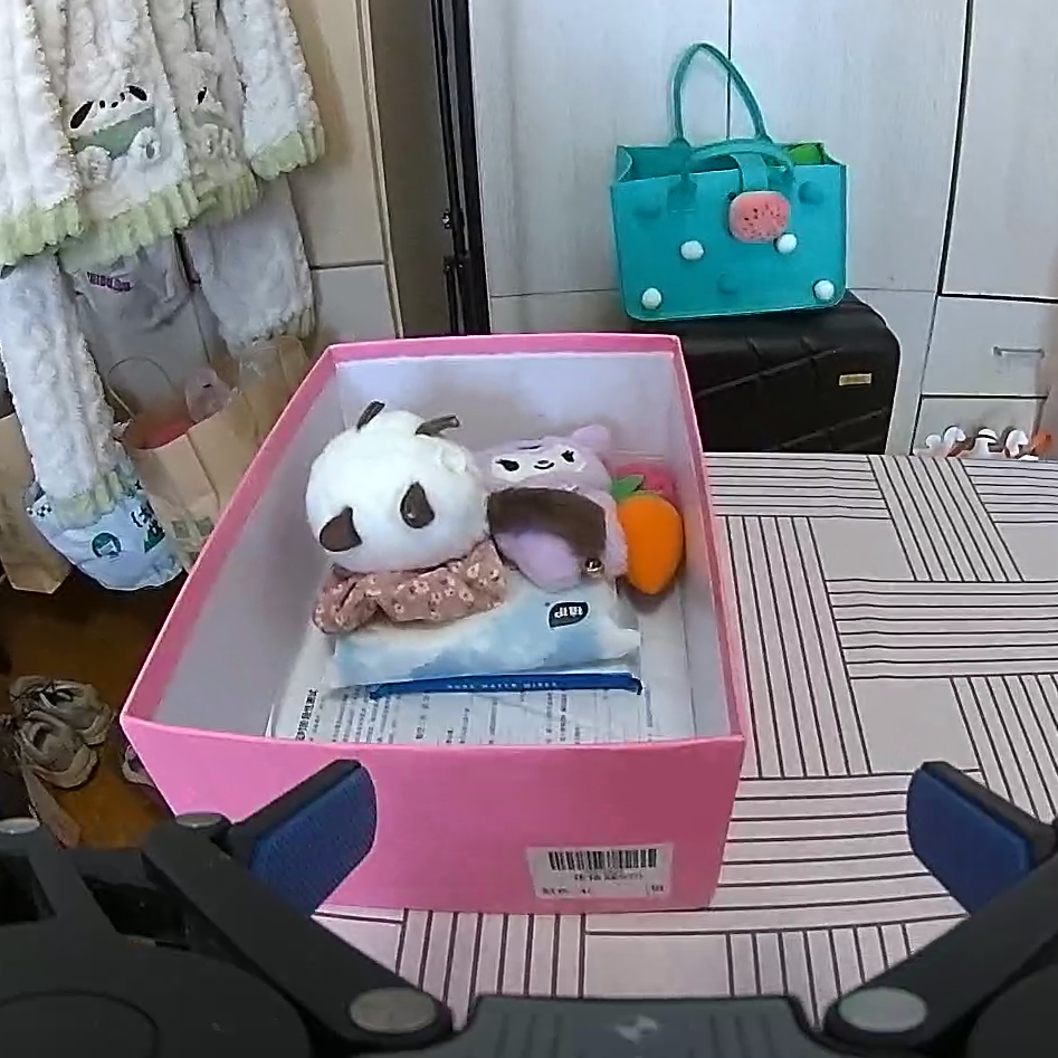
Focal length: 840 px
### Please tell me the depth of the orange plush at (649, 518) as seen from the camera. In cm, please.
approx. 41.6 cm

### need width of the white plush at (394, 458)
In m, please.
approx. 0.081 m

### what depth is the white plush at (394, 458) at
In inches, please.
approx. 13.8 in

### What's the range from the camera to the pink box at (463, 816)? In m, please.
approx. 0.256 m

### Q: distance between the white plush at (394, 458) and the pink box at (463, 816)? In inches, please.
approx. 6.6 in

